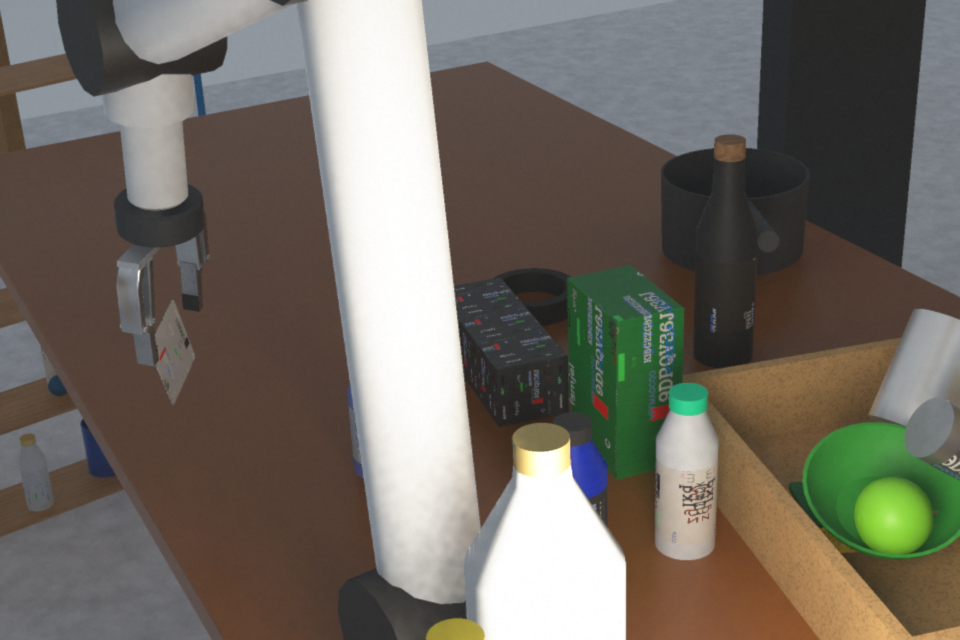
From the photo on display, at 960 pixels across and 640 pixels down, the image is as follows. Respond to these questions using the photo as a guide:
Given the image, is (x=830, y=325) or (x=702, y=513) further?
(x=830, y=325)

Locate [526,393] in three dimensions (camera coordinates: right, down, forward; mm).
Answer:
(44, 69, 1392)

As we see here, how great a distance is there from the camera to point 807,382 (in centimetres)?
134.6

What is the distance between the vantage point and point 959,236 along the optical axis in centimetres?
404.6

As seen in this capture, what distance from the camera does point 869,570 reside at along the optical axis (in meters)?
1.169

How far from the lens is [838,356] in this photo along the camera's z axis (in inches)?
52.88

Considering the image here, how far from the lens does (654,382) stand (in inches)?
50.34

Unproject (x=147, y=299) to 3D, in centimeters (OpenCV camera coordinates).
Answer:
(-26.8, -1.7, 119.3)

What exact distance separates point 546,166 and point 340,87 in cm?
122.7

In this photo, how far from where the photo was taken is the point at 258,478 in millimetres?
1335

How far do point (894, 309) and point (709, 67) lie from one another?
13.424 ft

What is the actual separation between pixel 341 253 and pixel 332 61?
11.4 centimetres

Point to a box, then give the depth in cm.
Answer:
(623, 363), 125.8 cm

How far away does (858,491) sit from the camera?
119.0 cm

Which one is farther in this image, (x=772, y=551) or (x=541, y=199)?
(x=541, y=199)

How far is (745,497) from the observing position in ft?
3.934

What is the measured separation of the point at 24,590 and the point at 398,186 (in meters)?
2.165

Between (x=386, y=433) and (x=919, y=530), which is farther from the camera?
(x=919, y=530)
